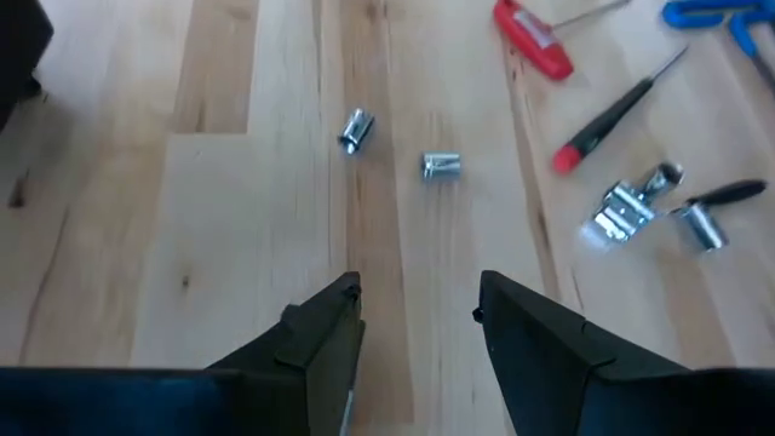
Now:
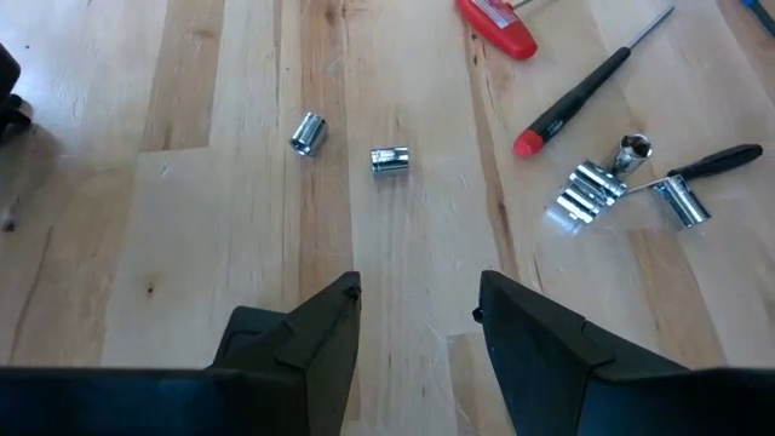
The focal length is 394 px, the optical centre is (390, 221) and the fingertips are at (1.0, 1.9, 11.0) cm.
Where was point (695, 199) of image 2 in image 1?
[716, 225]
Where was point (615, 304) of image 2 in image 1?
[645, 319]
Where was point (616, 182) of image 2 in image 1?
[647, 205]
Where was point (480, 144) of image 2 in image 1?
[520, 156]
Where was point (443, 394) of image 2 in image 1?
[492, 399]
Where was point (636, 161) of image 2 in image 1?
[667, 187]
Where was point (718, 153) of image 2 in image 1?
[730, 185]
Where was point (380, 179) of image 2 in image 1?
[427, 183]
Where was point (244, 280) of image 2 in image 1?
[288, 277]
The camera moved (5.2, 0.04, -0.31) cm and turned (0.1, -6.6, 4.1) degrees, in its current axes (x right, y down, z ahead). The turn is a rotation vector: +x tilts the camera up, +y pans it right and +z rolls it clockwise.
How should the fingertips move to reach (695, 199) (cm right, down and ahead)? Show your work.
In image 1: (716, 225)
Lens distortion: small
Without the rotation = (716, 225) rotated by (-0.1, 6.6, -4.1) degrees = (800, 198)
Shift in x = 800 − 695 = 105 px
Pixels from centre = 800 − 390 = 410 px
Depth = (focal length × move right − pixels from centre × move ahead) / shift = (394 × 5.2 − 410 × (-0.31)) / 105 = (2048.8 − (-127.1)) / 105 = 2175.9 / 105 = 20.7 cm
Right of the camera ≈ 16.3 cm
Down from the camera ≈ -1.2 cm
From the fingertips = (right, down, depth) − fingertips = (16.3, -1.2, 20.7) − (1.0, 1.9, 11.0) = (15.3, -3.1, 9.7) cm
Between the fingers? no
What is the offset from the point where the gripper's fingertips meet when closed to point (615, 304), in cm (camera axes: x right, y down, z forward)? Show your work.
In image 1: (645, 319)
Lens distortion: small
Without the rotation = (645, 319) rotated by (-0.1, 6.6, -4.1) degrees = (722, 307)
Shift in x = 722 − 615 = 107 px
Pixels from centre = 722 − 390 = 332 px
Depth = (focal length × move right − pixels from centre × move ahead) / shift = (394 × 5.2 − 332 × (-0.31)) / 107 = (2048.8 − (-102.92)) / 107 = 2151.72 / 107 = 20.1 cm
Right of the camera = (x − centre x) × depth / focal length = (615 − 390) × 20.1 / 394 = 11.5 cm
Down from the camera = (y − centre y) × depth / focal length = (304 − 221) × 20.1 / 394 = 4.2 cm
From the fingertips = (right, down, depth) − fingertips = (11.5, 4.2, 20.1) − (1.0, 1.9, 11.0) = (10.5, 2.3, 9.1) cm
Between the fingers? no
